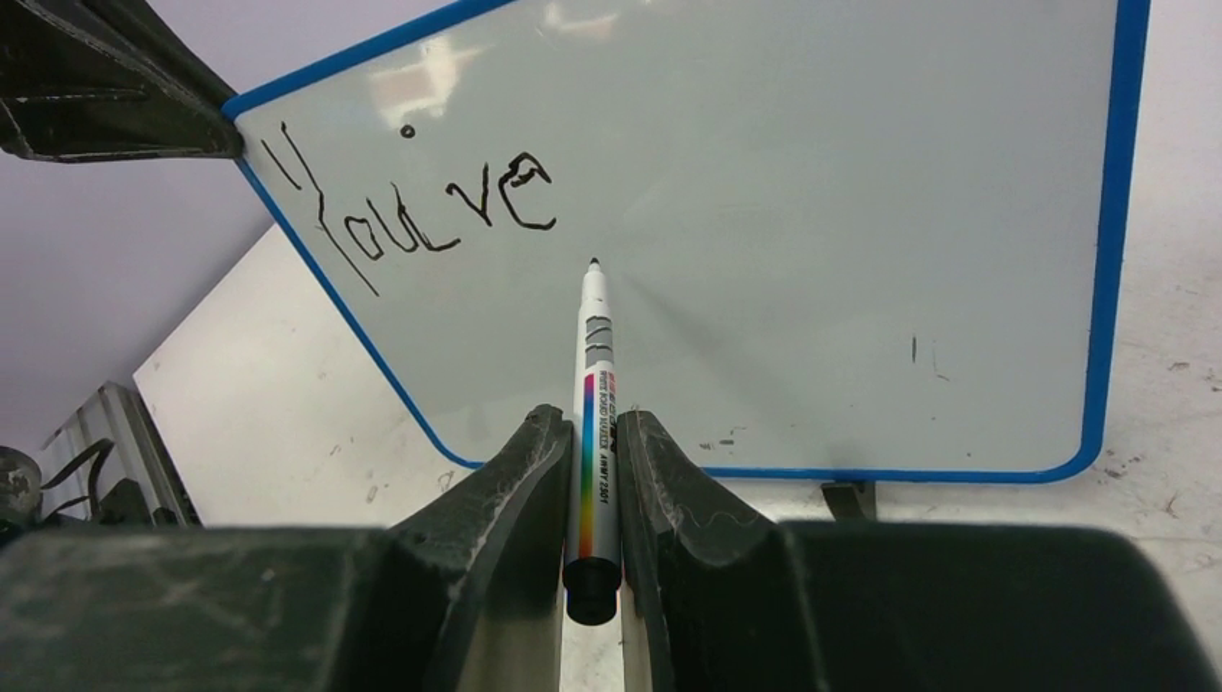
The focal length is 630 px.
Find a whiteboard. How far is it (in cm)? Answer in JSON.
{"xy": [829, 169], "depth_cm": 18.4}
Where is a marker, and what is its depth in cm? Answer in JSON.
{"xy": [591, 547], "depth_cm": 10.6}
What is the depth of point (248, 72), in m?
0.658
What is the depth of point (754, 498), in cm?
28.8
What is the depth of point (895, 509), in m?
0.258
